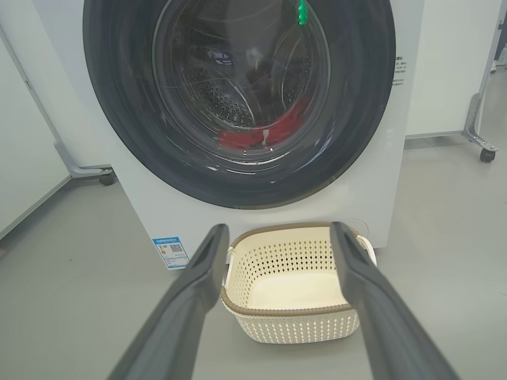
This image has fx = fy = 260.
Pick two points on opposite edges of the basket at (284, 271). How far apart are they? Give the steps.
Actual span ≈ 23.3 cm
Endpoints: (277, 225), (295, 343)
Apparent span = √((295 - 277)² + (343 - 225)²) = 119 px
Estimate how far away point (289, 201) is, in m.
0.509
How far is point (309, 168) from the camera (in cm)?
46.3
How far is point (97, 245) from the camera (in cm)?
70.0
